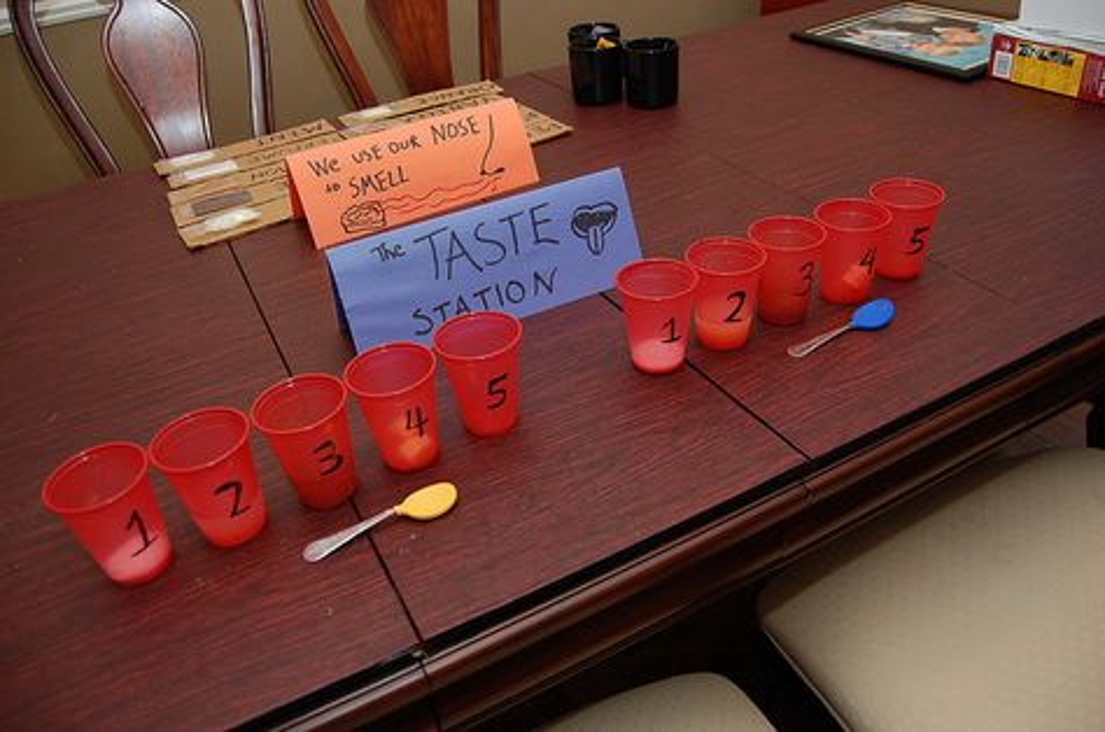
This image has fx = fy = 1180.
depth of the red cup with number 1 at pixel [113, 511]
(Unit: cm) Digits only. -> 87.6
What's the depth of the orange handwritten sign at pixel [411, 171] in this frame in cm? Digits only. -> 124.8
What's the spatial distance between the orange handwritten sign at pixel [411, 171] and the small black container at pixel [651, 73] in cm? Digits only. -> 47.6
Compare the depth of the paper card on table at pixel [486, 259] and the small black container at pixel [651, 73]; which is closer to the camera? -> paper card on table
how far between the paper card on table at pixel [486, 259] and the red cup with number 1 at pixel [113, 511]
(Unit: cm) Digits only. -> 40.7
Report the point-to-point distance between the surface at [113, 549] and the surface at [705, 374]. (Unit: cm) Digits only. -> 51.7
